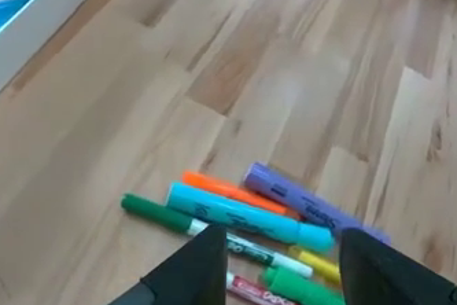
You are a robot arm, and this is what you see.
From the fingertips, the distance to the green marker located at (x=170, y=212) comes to 7.6 in.
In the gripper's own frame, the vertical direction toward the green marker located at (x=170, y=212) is down.
